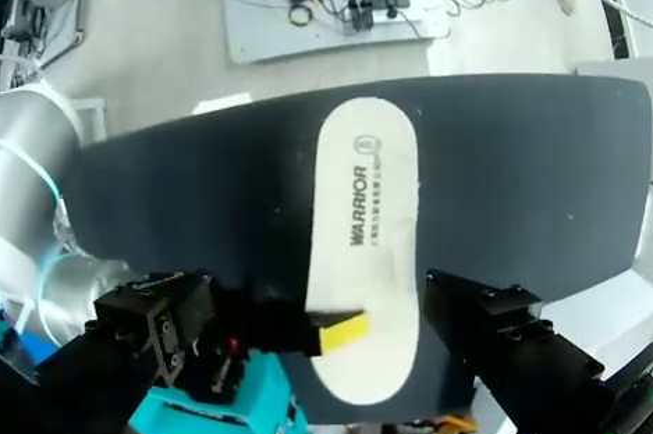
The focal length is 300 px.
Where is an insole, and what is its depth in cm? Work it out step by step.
Position in the image: (368, 155)
Edge pixels: (312, 251), (414, 251)
Size in the image = 414 - 312 = 102 px
True size ≈ 6.7 cm
Depth = focal length * true size / size in the image = 300 * 6.7 / 102 = 19.7 cm
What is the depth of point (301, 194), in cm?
37.2
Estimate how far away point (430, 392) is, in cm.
43.2
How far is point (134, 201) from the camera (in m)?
0.414
